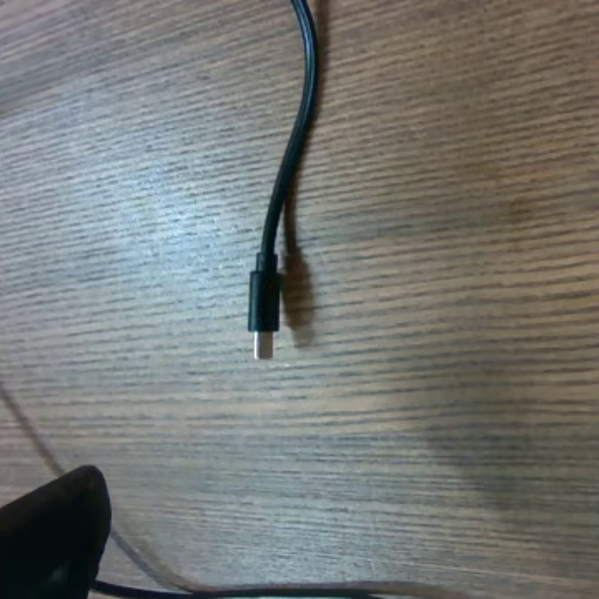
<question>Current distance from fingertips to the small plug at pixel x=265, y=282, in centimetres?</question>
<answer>6.7 centimetres</answer>
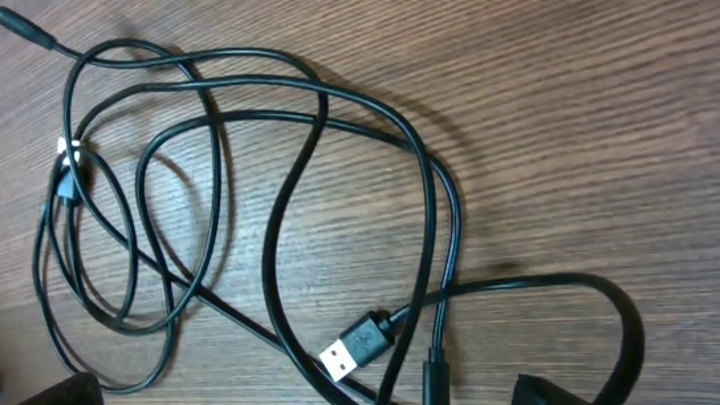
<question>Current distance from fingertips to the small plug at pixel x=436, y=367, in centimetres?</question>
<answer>6.7 centimetres</answer>
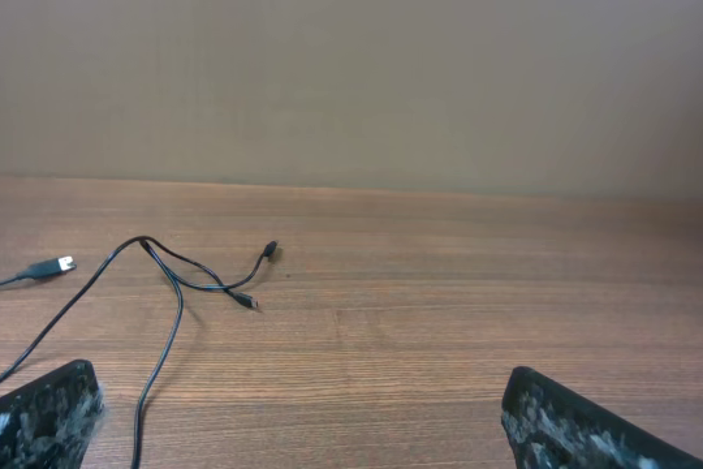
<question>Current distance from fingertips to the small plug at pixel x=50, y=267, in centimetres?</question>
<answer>39.3 centimetres</answer>
